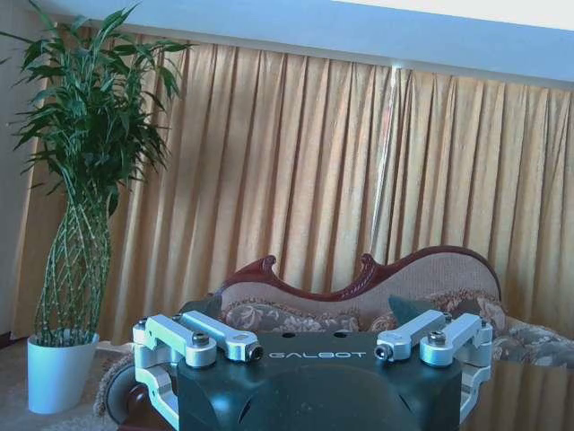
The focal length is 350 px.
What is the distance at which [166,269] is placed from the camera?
2568 millimetres

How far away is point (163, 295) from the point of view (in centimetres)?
255.8

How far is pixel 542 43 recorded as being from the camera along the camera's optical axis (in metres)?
1.963

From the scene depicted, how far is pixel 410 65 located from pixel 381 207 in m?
1.068

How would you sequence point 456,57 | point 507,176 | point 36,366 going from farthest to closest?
point 507,176
point 456,57
point 36,366

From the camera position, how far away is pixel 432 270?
2016 mm

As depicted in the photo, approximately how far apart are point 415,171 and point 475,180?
0.468 m

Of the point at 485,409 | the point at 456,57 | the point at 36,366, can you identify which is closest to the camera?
the point at 485,409

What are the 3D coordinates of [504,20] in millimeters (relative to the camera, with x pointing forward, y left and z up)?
(1813, -1120, 1034)

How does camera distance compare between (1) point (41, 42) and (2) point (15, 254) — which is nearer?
(1) point (41, 42)

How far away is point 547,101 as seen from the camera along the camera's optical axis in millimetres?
2676

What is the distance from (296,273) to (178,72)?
5.583 ft

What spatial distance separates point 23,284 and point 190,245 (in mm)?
1211

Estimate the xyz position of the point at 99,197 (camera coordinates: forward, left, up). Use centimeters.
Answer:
(191.1, 102.7, 12.5)

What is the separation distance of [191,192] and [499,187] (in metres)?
2.302

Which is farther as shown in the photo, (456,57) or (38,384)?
(456,57)

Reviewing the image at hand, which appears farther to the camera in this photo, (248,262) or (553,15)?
(248,262)

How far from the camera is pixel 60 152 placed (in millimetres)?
1797

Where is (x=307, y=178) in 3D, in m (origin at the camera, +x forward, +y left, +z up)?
(2.588, -0.139, 0.306)

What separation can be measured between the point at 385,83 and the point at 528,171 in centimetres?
128.6

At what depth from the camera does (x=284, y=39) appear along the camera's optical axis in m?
2.296

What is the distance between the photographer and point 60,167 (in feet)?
5.991

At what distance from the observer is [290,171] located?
259.3 cm
